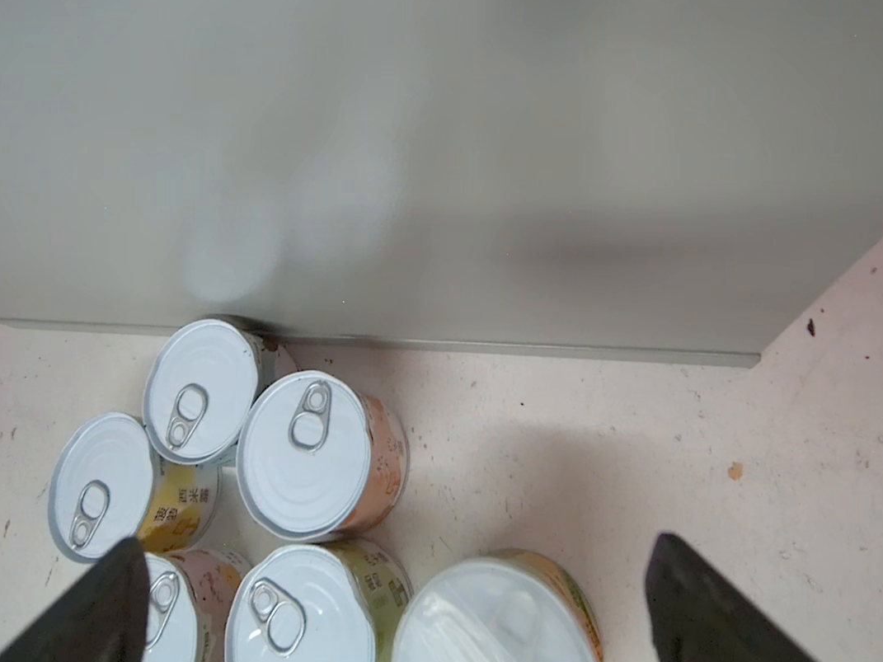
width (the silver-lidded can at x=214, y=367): 3.2 in
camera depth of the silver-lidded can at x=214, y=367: 12.4 in
